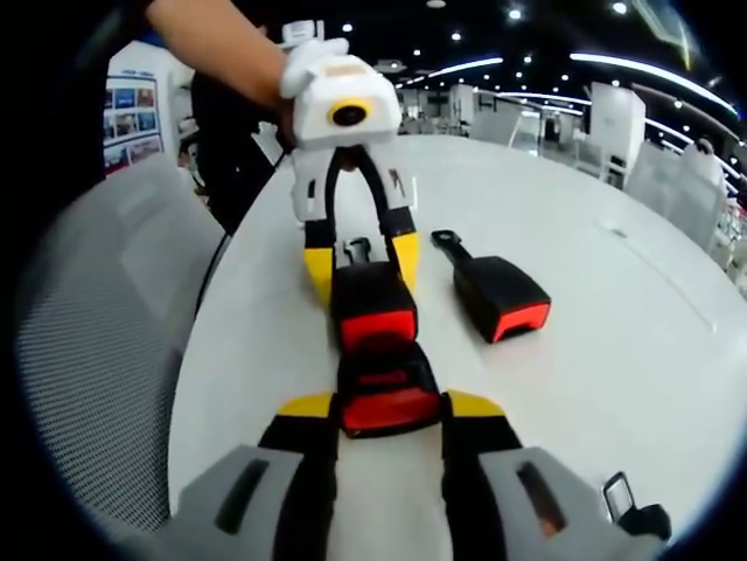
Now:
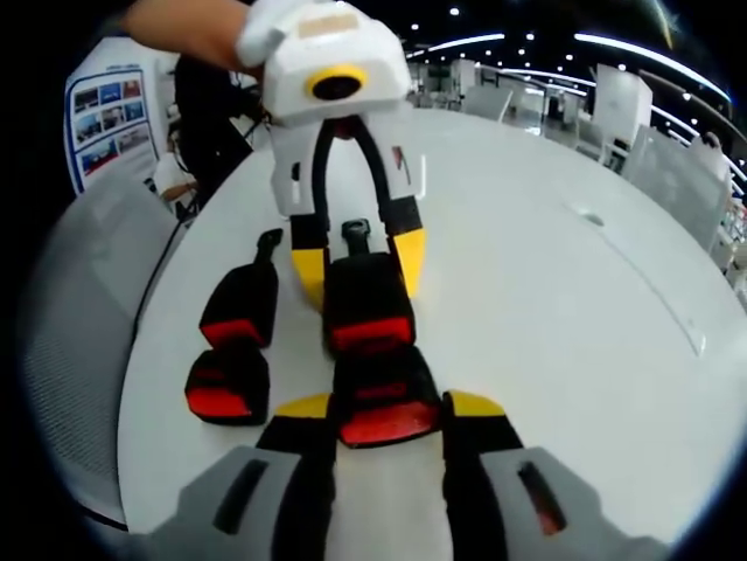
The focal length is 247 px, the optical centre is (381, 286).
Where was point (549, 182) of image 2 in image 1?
[573, 202]
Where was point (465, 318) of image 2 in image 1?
[560, 306]
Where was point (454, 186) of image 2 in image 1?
[504, 205]
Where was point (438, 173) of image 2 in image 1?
[485, 193]
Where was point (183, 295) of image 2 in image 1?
[253, 297]
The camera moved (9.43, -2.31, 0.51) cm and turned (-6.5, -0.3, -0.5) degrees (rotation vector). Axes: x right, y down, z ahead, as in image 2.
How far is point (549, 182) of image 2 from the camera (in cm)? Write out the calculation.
Same point in image 1: (573, 202)
Lens distortion: too large to triangulate
Depth by eye ≈ 34.3 cm
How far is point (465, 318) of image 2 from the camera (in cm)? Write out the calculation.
Same point in image 1: (560, 306)
Lens distortion: too large to triangulate
Depth by eye ≈ 16.5 cm
